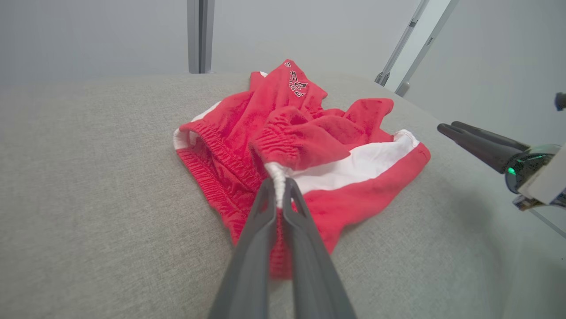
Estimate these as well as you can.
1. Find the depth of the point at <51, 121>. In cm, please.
around 19.2 centimeters
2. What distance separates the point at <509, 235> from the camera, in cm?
around 27.9 centimeters
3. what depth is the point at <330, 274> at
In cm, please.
around 6.2 centimeters
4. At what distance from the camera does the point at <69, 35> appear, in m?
around 0.412 meters
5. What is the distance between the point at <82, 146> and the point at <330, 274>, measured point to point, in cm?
around 22.3 centimeters
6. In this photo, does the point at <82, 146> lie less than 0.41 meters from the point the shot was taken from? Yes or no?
yes
